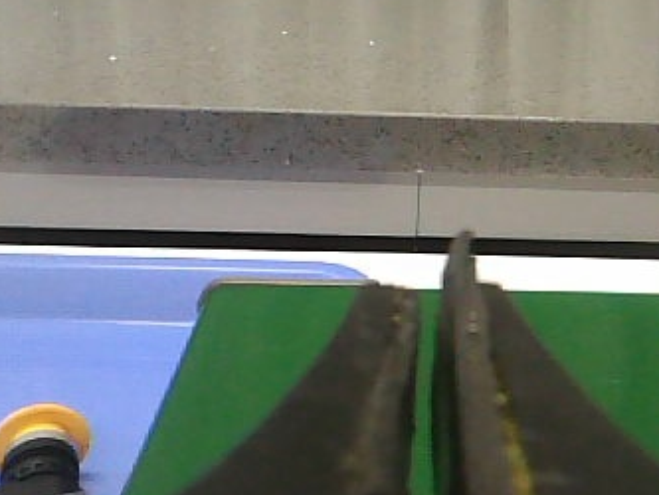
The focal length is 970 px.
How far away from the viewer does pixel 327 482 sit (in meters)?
0.075

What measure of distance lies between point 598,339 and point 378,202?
9.75 inches

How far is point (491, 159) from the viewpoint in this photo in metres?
0.609

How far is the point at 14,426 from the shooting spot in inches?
16.69

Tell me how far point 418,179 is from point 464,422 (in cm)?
53.8

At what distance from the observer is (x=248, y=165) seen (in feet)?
2.059

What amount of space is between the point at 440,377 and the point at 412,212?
0.520 metres

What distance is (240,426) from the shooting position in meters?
0.368

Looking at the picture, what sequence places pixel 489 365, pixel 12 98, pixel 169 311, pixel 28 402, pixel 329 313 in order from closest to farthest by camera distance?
1. pixel 489 365
2. pixel 329 313
3. pixel 28 402
4. pixel 169 311
5. pixel 12 98

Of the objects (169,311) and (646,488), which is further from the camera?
(169,311)

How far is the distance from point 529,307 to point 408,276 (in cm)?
17.8

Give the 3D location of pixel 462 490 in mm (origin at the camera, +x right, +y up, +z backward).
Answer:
(12, -21, -87)

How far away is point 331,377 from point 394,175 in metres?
0.532

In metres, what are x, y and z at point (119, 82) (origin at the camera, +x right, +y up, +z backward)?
(-0.140, 0.111, -0.663)

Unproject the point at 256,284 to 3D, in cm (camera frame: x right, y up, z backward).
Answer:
(-3.3, -1.6, -45.7)

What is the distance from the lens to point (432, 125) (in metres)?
0.603

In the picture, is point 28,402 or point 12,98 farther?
point 12,98

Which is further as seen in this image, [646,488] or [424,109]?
[424,109]

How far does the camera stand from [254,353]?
411 mm

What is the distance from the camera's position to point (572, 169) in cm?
60.7

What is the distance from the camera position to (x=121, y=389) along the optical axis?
0.500 m

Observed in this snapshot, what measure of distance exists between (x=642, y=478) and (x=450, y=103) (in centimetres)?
56.2

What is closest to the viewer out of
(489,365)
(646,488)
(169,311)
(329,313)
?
(646,488)
